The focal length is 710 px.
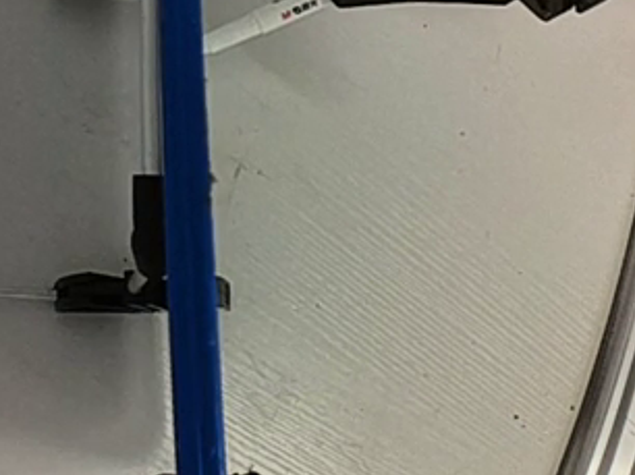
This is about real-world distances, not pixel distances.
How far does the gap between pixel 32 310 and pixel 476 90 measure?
0.286 meters

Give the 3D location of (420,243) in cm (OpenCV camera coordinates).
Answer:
(5.4, 0.4, 37.2)

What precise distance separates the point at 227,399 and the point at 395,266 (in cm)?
11.2

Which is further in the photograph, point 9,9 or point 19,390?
point 9,9

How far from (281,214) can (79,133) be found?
10.2cm

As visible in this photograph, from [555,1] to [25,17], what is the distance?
9.32 inches

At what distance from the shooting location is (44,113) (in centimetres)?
29.5

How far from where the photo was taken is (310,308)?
13.17 inches

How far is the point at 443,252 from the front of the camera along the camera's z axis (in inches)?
14.90

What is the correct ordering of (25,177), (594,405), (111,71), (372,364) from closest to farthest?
(25,177), (111,71), (372,364), (594,405)

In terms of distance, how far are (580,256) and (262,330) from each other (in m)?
0.220

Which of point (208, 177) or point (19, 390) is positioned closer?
point (208, 177)

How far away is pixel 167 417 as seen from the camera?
0.955 feet

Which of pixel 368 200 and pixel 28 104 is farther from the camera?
pixel 368 200

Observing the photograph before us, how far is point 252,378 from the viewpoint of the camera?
1.028 feet

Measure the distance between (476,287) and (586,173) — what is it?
0.133 metres

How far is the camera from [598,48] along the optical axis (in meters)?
0.495

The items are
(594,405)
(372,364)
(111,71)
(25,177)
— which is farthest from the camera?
(594,405)

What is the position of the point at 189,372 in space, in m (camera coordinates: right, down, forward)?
(-0.015, 0.016, 0.081)

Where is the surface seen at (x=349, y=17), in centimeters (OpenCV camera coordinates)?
(2.0, -12.4, 38.8)

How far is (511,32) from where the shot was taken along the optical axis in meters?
0.451

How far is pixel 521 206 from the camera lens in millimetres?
414

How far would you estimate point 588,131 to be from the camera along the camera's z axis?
0.462 meters
